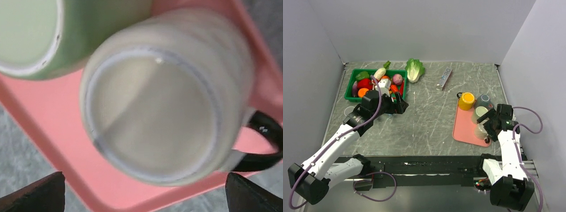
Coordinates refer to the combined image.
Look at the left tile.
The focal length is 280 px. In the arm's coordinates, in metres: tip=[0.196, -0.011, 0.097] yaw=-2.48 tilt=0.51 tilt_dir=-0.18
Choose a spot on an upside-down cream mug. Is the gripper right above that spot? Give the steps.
Upside-down cream mug: at (157, 114)
Spot straight below the gripper: (145, 179)
Gap right in the picture ~ 0.007 m
Gap up in the picture ~ 0.039 m
Picture right, in the arm's axes = (cos(yaw), sin(yaw)) = (cos(-2.48), sin(-2.48)) = (-0.789, -0.614)
Picture up, in the arm's axes = (-sin(yaw), cos(yaw)) = (0.614, -0.789)
Move = gap right * picture right + gap up * picture up = 0.007 * (-0.789, -0.614) + 0.039 * (0.614, -0.789) = (0.018, -0.035) m
Goal = tip + move = (0.196, -0.011) + (0.018, -0.035) = (0.214, -0.046) m
Length of the move = sqrt(0.018**2 + (-0.035)**2) = 0.039 m
Lined up (within 0.02 m)? 0.039 >= 0.02, so no
